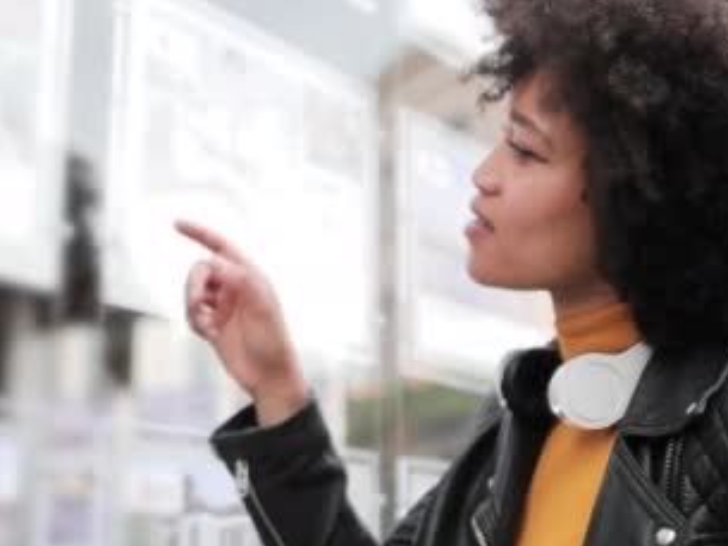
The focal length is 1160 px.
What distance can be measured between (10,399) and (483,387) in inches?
32.2

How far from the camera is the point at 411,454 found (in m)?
1.35

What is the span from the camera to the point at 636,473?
0.76 meters

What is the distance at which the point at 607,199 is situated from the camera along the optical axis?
0.84 m

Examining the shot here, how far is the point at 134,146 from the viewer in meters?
0.97

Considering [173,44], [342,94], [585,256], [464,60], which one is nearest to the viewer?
[585,256]

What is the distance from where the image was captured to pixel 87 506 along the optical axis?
86 cm

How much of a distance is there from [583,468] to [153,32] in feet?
1.70

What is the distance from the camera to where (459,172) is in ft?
4.88

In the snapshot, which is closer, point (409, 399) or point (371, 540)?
point (371, 540)

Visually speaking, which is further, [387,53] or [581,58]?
[387,53]

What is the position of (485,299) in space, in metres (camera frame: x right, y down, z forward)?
(0.15, 0.03, 1.50)

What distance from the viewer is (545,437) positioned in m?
0.90

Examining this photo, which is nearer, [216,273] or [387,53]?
[216,273]

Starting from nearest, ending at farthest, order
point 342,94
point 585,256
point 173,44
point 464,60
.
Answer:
point 585,256, point 173,44, point 342,94, point 464,60

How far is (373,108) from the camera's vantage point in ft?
4.38

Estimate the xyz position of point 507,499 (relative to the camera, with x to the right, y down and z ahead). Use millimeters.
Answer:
(104, 166, 859)

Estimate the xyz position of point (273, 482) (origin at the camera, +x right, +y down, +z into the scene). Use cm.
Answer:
(-7, 16, 87)

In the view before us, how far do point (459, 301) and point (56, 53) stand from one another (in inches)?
27.1

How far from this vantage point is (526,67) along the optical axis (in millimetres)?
936

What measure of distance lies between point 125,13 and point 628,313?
0.48m

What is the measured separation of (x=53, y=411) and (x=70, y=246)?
13cm

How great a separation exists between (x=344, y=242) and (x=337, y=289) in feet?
0.18
